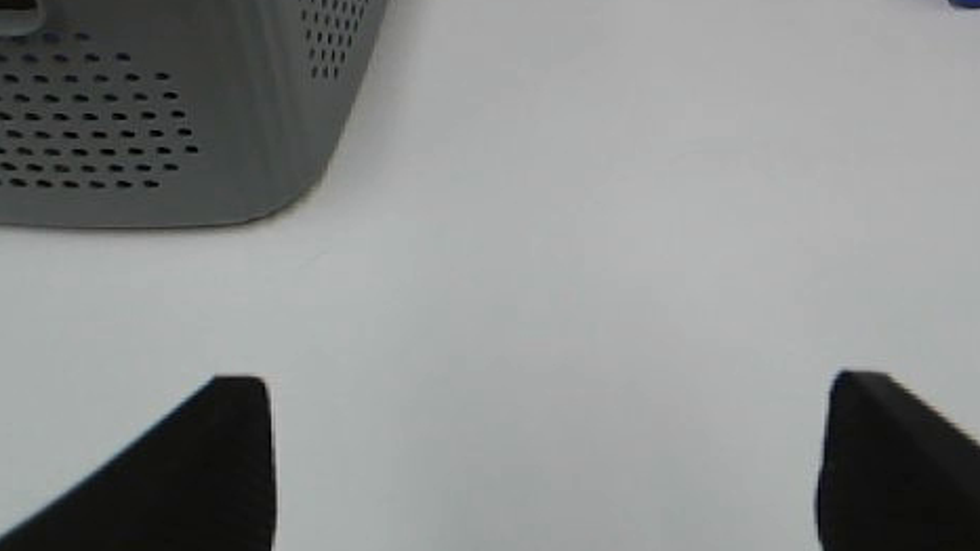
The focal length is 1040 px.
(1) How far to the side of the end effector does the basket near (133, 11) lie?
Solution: I'd say 132 millimeters left.
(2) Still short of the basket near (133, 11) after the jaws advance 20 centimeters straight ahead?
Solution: Yes
